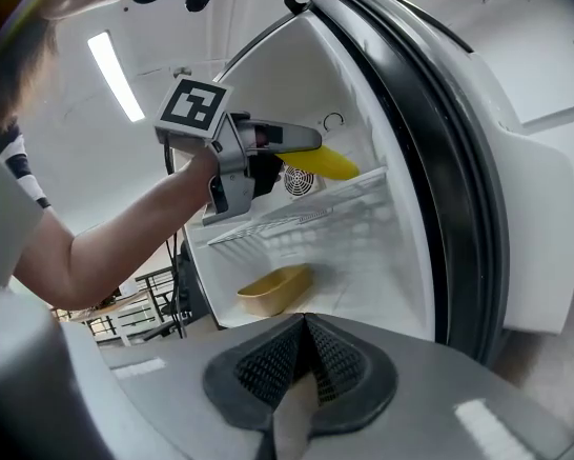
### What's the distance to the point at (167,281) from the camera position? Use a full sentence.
The camera sees the point at (167,281) at a depth of 261.7 cm.

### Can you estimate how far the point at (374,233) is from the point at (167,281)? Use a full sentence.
The distance separating the point at (167,281) and the point at (374,233) is roughly 351.2 cm.

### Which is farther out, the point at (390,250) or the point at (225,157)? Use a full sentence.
Of the point at (390,250) and the point at (225,157), the one farther from the camera is the point at (390,250).

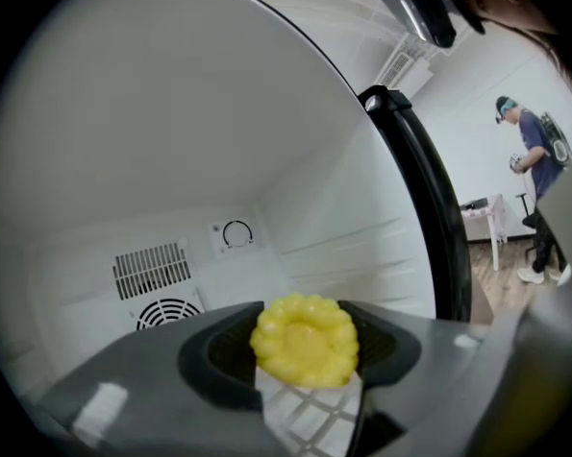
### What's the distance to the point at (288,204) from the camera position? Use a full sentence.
The camera sees the point at (288,204) at a depth of 20.6 cm.

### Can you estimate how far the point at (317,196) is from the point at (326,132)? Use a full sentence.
The distance separating the point at (326,132) and the point at (317,196) is roughly 7.2 cm.

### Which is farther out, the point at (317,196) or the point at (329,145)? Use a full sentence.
Of the point at (317,196) and the point at (329,145), the one farther from the camera is the point at (317,196).

